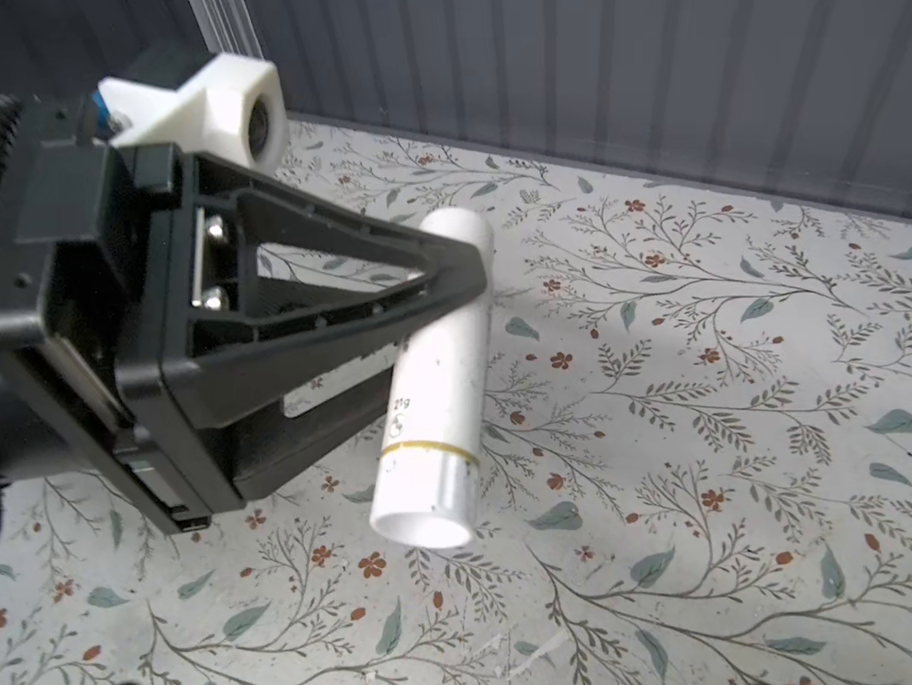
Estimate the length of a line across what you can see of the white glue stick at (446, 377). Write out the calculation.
True size ≈ 2.3 cm
Edge pixels: (394, 371), (484, 382)
Apparent size = √((484 − 394)² + (382 − 371)²) = 91 px
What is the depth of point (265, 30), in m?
0.758
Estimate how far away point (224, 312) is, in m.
0.127
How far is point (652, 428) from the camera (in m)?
0.403
